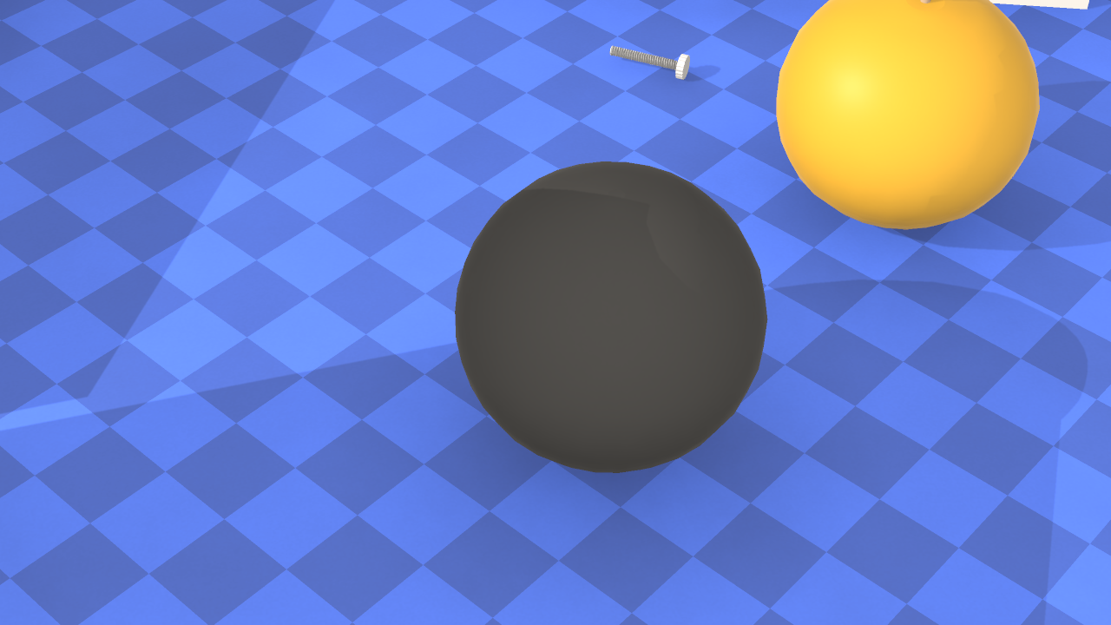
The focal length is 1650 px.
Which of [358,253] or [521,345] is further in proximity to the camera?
[358,253]

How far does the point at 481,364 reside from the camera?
0.337 meters

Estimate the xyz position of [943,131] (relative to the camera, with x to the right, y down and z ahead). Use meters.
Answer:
(0.092, -0.043, 0.389)

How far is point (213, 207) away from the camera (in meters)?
0.432

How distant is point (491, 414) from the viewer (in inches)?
13.66

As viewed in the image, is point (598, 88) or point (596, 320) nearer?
point (596, 320)

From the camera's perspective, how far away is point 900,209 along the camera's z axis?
1.327 ft

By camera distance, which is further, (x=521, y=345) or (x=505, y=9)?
(x=505, y=9)

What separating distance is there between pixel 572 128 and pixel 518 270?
140mm

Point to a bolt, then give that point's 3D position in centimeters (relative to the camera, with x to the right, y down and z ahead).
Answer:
[655, 60], at (2.9, -7.3, 47.9)

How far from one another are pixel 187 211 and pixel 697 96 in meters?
0.147

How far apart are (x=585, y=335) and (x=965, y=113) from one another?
0.125 m

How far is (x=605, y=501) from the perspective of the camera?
0.360 meters

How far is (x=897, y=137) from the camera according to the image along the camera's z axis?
1.282 ft

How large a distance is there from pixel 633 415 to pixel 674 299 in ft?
0.081

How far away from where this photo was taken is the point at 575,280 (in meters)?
0.323

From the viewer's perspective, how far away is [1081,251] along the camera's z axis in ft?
1.393

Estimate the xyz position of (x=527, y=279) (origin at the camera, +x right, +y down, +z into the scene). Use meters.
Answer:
(-0.006, -0.007, 0.327)
